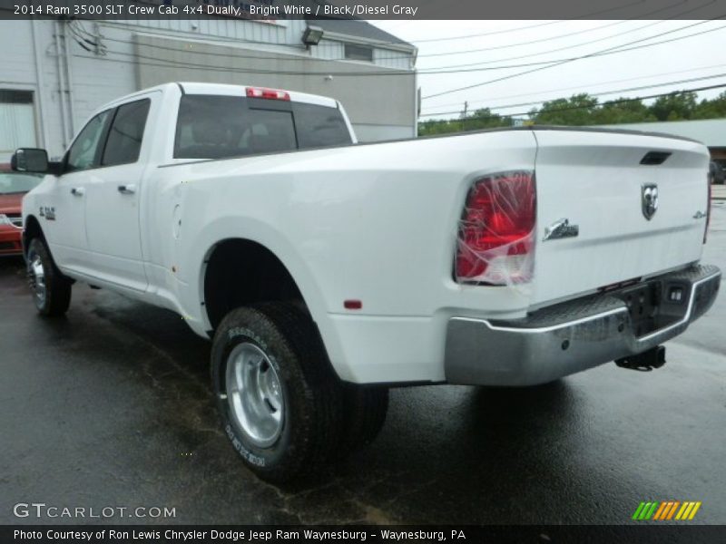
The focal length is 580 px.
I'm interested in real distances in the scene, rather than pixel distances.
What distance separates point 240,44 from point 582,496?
17.9m

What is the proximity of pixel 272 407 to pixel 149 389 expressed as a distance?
1.51m

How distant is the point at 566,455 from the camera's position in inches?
120

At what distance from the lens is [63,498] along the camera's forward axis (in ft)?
8.68

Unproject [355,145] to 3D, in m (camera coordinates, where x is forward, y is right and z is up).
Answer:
(2.36, -0.03, 0.52)

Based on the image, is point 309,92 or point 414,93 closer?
point 309,92

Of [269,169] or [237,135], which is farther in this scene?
[237,135]

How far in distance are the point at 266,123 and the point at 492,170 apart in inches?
103

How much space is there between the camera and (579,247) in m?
2.22

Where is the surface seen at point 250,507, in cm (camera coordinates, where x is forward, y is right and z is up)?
(256, -50, -104)

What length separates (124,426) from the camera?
3.38 metres

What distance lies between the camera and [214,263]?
3.06m

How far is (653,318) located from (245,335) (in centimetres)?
187

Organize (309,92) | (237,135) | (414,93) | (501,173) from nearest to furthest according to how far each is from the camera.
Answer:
1. (501,173)
2. (237,135)
3. (309,92)
4. (414,93)

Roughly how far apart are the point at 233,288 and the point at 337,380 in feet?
3.43

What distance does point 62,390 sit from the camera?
3.94m

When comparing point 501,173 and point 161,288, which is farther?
point 161,288

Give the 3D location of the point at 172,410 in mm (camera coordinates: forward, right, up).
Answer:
(3613, -1190, -866)

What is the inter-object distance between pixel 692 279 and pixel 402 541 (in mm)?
1810

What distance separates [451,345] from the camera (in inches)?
80.6

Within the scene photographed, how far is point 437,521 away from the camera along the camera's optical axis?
2.46 meters

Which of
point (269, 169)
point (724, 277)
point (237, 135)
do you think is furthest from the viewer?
point (724, 277)

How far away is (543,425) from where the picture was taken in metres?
3.40
